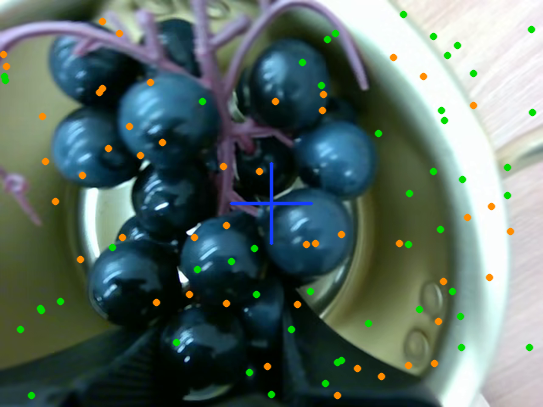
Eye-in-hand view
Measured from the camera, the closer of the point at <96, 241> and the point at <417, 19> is the point at <417, 19>.
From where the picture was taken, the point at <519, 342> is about 14.9 centimeters away.
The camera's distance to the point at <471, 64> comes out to 12.9 centimeters.
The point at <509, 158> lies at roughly 13.5 centimeters from the camera.
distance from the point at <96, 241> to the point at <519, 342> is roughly 19.9 centimeters
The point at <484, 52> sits 12.8 centimeters from the camera.
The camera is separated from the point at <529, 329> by 14.7 centimeters.
